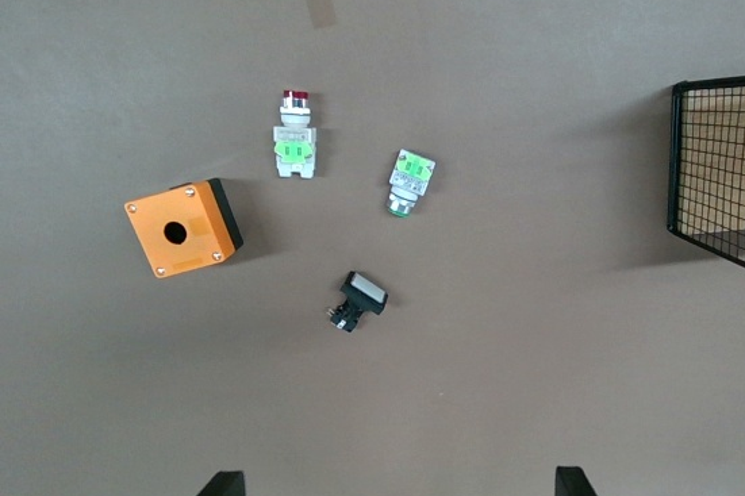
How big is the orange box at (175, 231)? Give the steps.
Real size: about 9.0 cm
Edges: (140, 243), (232, 213)
Size in the image = sqrt((232 - 140)^2 + (243 - 213)^2) = 97 px
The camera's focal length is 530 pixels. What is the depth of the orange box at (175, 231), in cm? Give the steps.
Depth = focal length * real size / size in the image = 530 * 9.0 / 97 = 49.2 cm
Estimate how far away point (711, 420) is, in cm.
66.5
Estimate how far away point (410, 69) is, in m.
0.52
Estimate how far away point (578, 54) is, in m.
0.52
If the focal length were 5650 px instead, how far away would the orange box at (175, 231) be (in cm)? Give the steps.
Depth = focal length * real size / size in the image = 5650 * 9.0 / 97 = 524.2 cm
